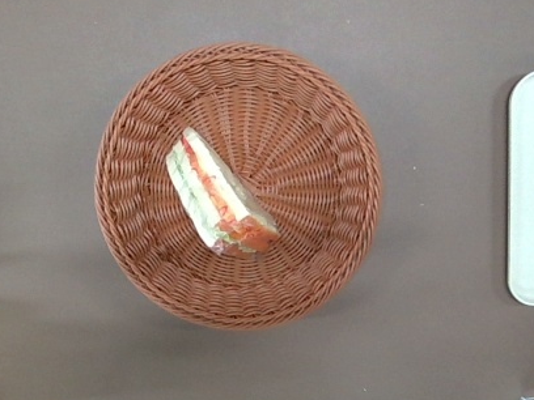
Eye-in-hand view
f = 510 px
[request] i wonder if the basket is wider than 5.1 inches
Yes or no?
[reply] yes
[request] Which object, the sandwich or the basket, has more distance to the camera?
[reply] the basket
